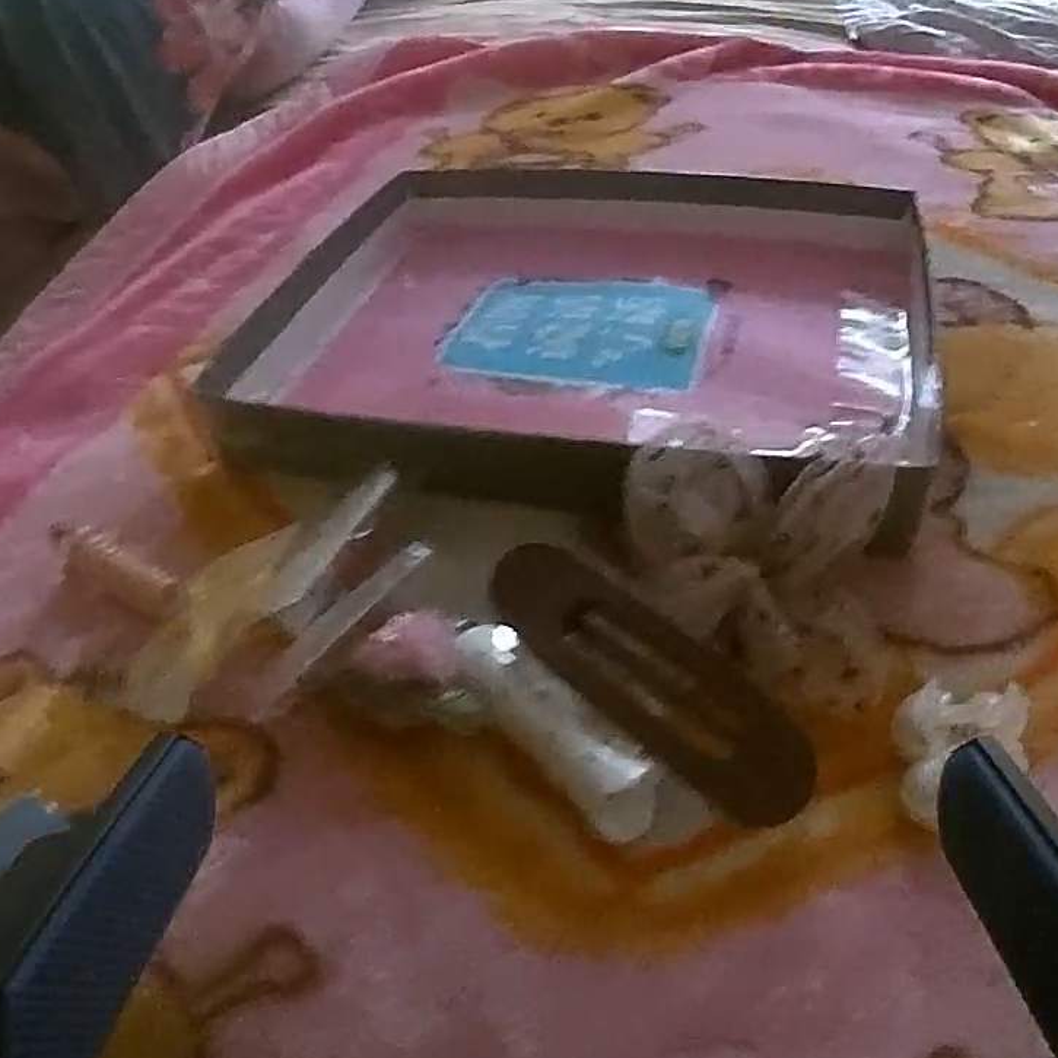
### Splitting the image with a vertical line between the spotted bow and the white clip at (965, 715), is the white clip at (965, 715) in the right or left part?
right

### Would someone who claims the white clip at (965, 715) lies left of the image centre be mistaken?
yes

